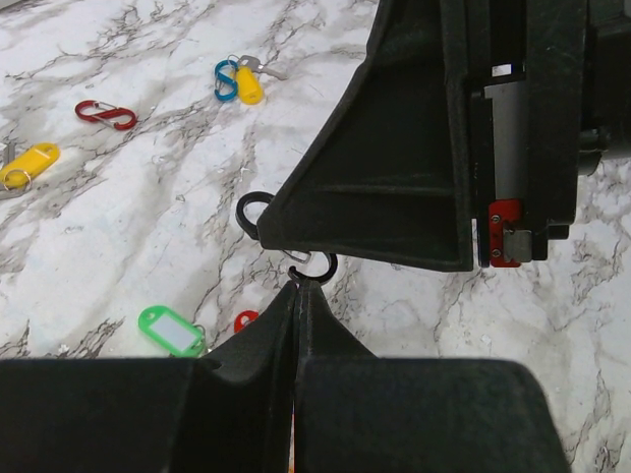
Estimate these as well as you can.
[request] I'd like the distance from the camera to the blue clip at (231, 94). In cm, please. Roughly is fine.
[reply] 37 centimetres.
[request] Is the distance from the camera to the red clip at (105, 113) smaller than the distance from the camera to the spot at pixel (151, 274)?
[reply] No.
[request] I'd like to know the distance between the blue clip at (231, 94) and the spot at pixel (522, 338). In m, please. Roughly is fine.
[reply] 0.32 metres.
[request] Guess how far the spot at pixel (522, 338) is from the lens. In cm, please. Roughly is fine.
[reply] 30 centimetres.
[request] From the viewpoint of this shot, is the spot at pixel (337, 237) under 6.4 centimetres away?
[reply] No.
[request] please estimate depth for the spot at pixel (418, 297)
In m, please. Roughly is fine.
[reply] 0.30 metres.
